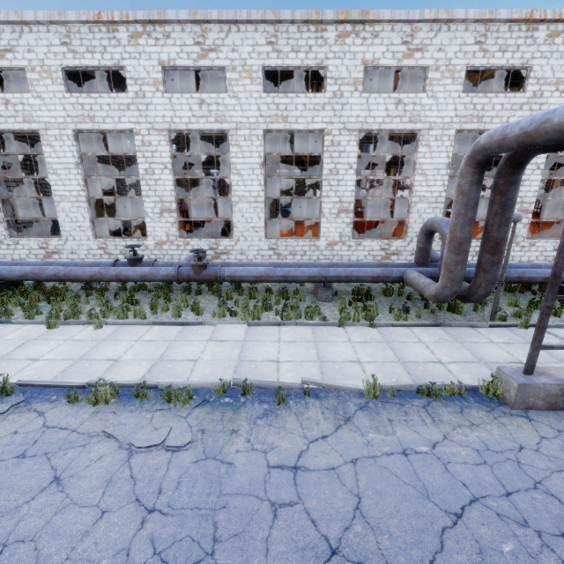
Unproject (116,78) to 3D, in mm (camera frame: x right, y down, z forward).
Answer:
(-10437, -12831, 17812)

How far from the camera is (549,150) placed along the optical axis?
19.6 feet

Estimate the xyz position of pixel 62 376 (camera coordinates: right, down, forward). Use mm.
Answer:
(-4952, 2134, 6352)

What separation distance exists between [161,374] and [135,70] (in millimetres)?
13626

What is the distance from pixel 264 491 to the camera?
388 centimetres

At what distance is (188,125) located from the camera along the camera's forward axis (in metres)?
13.2

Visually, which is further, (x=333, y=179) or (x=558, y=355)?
(x=333, y=179)

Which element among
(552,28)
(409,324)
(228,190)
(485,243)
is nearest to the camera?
(485,243)

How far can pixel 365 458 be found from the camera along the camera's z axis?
14.3 ft

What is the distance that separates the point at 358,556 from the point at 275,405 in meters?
2.59

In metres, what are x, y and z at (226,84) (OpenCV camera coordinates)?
(-2.54, -8.98, 12.80)

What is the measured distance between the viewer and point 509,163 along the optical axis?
6902mm

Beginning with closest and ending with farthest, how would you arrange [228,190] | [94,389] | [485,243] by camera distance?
[94,389]
[485,243]
[228,190]

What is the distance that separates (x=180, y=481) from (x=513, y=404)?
6.00m

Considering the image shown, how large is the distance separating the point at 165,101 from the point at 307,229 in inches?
382

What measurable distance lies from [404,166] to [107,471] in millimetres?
33540

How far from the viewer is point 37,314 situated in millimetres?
9648

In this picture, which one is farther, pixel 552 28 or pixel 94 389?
pixel 552 28

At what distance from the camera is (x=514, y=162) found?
6824mm

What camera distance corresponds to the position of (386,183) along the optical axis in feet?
102

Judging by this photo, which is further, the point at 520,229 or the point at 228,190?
the point at 228,190

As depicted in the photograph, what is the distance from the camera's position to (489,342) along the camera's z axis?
7906 mm

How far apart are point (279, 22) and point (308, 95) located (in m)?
3.00
